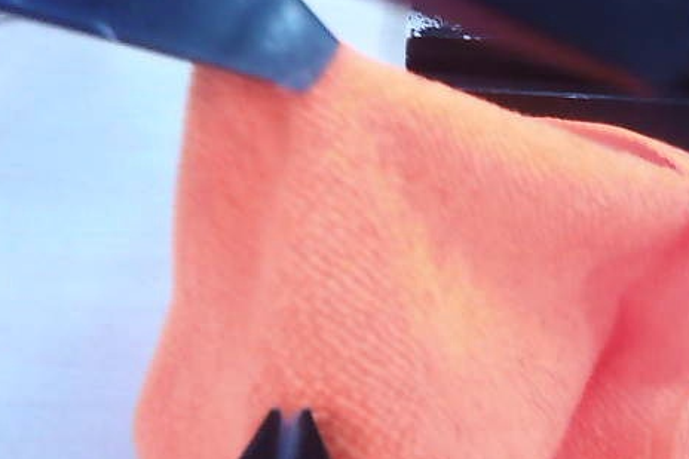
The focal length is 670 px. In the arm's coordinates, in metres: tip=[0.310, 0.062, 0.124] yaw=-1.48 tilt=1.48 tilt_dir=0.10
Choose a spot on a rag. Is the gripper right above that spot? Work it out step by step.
Rag: pixel (462, 291)
Going straight down, the gripper lands: below the image
Error right in the image ≈ 0.030 m
Error up in the image ≈ 0.037 m
Image right, in the arm's axes = (cos(yaw), sin(yaw)) = (cos(-1.48), sin(-1.48)) = (0.091, -0.996)
Image up, in the arm's axes = (-sin(yaw), cos(yaw)) = (0.996, 0.091)
Move = error right × image right + error up × image up = 0.030 × (0.091, -0.996) + 0.037 × (0.996, 0.091) = (0.040, -0.027) m
Goal = tip + move = (0.310, 0.062) + (0.040, -0.027) = (0.350, 0.035) m
Distance to move = √(0.040² + (-0.027)²) = 0.048 m
Lined up (within 0.02 m)? 0.048 ≥ 0.02, so no
